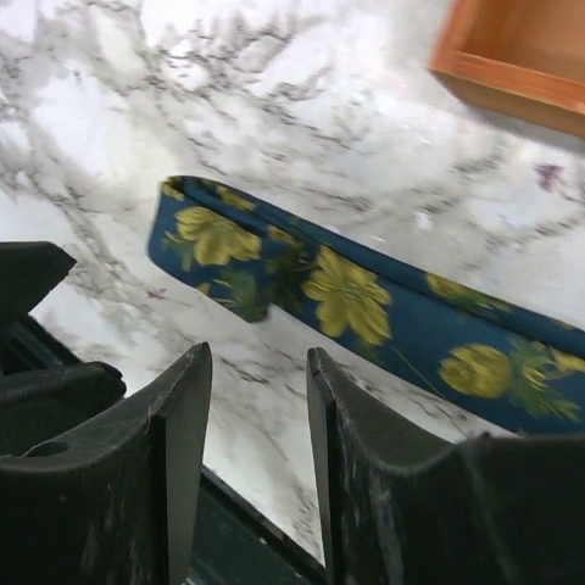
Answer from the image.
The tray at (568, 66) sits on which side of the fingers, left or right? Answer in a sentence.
The tray at (568, 66) lies to the gripper's right.
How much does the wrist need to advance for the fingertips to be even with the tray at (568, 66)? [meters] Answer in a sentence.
To be level with the tray at (568, 66), the gripper must still advance 0.076 meters.
